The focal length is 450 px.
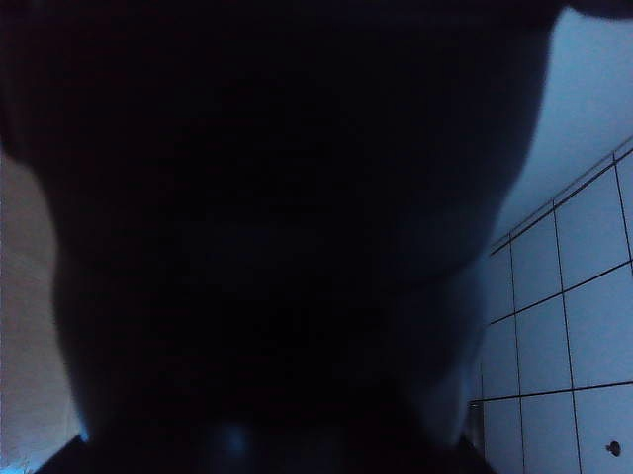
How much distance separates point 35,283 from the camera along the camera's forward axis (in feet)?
1.770

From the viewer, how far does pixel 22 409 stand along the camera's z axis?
536 millimetres

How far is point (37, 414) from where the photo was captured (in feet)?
1.874

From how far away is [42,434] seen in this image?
0.587 m

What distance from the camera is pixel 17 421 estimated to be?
0.526 m

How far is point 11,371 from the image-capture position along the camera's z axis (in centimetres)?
50.5

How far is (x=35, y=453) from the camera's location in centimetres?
57.1

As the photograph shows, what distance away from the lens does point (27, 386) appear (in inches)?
21.31
